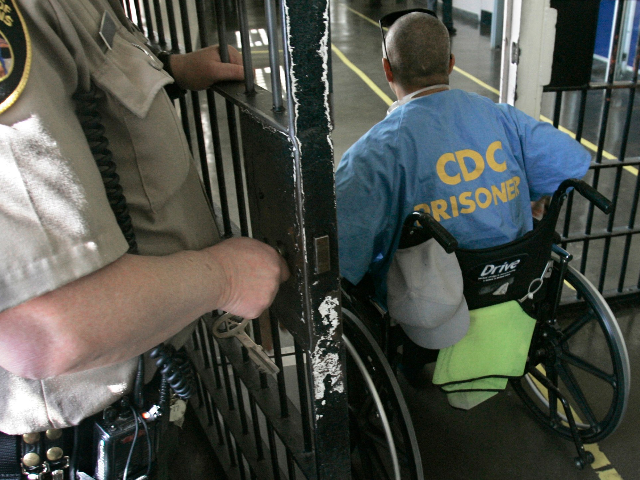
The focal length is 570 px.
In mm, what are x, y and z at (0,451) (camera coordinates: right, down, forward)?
(-538, 356, 947)

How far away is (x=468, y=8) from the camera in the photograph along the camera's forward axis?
36.2 feet

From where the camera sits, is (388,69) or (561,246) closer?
(388,69)

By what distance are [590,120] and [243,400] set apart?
5218mm

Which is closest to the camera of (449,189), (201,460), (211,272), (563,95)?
(211,272)

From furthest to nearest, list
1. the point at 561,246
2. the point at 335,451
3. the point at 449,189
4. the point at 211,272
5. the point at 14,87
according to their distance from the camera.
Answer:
the point at 561,246 → the point at 449,189 → the point at 335,451 → the point at 211,272 → the point at 14,87

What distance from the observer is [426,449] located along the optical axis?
224cm

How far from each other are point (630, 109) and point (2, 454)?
8.21 feet

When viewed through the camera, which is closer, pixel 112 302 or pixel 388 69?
pixel 112 302

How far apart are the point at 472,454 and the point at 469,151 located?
1.18 m

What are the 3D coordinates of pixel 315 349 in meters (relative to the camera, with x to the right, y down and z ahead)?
(-0.01, 0.18, 0.96)

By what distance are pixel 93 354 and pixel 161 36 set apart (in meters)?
1.03

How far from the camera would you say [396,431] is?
2.24 meters

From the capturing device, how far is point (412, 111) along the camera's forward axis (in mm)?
1785

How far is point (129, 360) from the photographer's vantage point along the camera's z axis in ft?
3.15

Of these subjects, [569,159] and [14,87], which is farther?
[569,159]

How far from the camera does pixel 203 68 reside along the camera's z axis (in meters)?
1.12

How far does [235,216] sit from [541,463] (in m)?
2.55

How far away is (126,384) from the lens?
3.21ft

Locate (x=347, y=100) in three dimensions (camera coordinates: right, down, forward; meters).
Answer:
(0.32, -1.64, 6.80)

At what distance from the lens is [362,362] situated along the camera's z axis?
1.68 m

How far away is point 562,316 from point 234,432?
74.4 inches

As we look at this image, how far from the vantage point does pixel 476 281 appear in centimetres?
169
